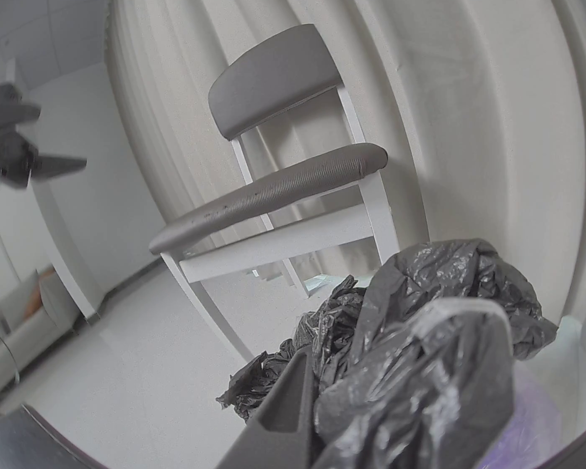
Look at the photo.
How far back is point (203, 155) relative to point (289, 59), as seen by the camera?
With point (289, 59) set to zero depth, point (203, 155) sits at 15.1 inches.
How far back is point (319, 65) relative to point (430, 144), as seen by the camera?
With point (430, 144) set to zero depth, point (319, 65) sits at 7.6 inches.
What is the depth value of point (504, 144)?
Point (504, 144) appears at a camera distance of 8.8 inches.
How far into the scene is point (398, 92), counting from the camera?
Point (398, 92) has a depth from the camera of 9.6 inches.
